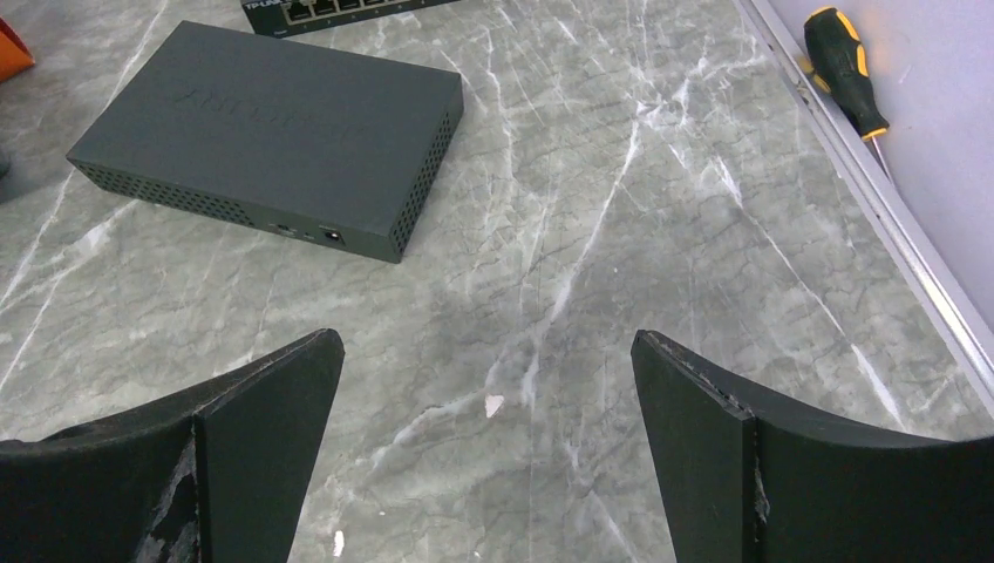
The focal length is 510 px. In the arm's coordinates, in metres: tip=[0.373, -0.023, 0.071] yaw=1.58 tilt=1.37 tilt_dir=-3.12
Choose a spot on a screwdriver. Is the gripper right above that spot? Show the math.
Screwdriver: pixel (844, 65)
Spot straight below the gripper: (495, 401)
Error right in the picture ≈ 0.201 m
Error up in the picture ≈ 0.197 m
Picture right, in the arm's axes = (cos(yaw), sin(yaw)) = (cos(1.58), sin(1.58)) = (-0.009, 1.000)
Picture up, in the arm's axes = (-sin(yaw), cos(yaw)) = (-1.000, -0.009)
Move = error right × picture right + error up × picture up = 0.201 × (-0.009, 1.000) + 0.197 × (-1.000, -0.009) = (-0.199, 0.199) m
New position = tip + move = (0.373, -0.023) + (-0.199, 0.199) = (0.174, 0.176) m
Distance to move = √((-0.199)² + 0.199²) = 0.281 m
Lined up (within 0.02 m)? 0.281 ≥ 0.02, so no
